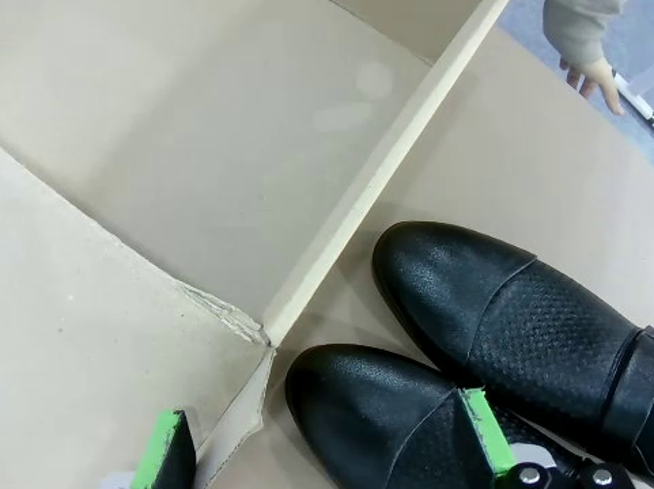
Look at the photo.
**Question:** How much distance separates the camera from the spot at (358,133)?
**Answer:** Roughly 29.4 centimetres.

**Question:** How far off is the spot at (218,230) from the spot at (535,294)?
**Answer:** Roughly 17.4 centimetres.

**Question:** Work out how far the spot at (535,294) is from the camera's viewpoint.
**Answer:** Roughly 24.2 centimetres.

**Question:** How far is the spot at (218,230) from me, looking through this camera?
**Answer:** Roughly 26.9 centimetres.

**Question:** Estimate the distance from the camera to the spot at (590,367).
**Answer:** Roughly 21.6 centimetres.

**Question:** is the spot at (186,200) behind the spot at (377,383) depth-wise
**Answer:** Yep.

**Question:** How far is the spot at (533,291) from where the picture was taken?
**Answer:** Roughly 24.3 centimetres.

